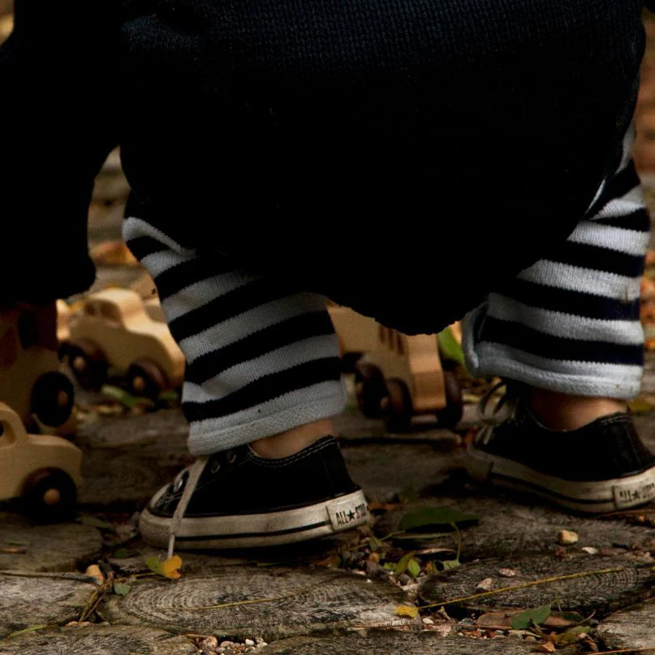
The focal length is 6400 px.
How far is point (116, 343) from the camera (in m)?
4.510
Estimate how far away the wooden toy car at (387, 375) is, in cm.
432.1
